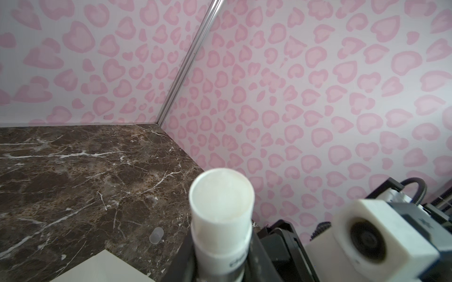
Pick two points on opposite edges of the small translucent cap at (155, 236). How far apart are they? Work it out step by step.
Actual span ≈ 4.2 cm
Edge pixels: (152, 243), (161, 227)
Apparent span = √((161 − 152)² + (243 − 227)²) = 18 px
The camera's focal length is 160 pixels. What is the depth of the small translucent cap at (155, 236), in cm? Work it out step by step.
Distance from the camera = focal length × actual span ÷ apparent span = 160 × 4.2 ÷ 18 = 37.3 cm
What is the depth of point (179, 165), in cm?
66.6
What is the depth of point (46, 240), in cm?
27.6
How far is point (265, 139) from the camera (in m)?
0.686
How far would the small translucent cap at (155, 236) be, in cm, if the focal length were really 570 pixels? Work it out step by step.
Distance from the camera = focal length × actual span ÷ apparent span = 570 × 4.2 ÷ 18 = 133.0 cm
